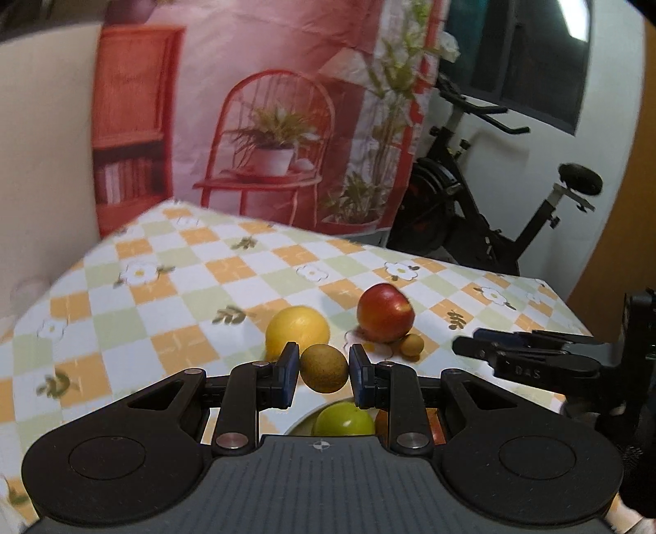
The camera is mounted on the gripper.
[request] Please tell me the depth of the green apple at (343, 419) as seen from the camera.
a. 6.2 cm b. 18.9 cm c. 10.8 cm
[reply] b
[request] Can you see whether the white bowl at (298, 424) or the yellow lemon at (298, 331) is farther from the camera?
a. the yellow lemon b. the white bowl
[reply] a
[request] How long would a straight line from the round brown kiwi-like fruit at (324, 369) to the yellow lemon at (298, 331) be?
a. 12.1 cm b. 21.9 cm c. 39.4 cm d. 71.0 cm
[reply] a
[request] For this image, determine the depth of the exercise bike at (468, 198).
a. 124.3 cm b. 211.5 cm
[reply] a
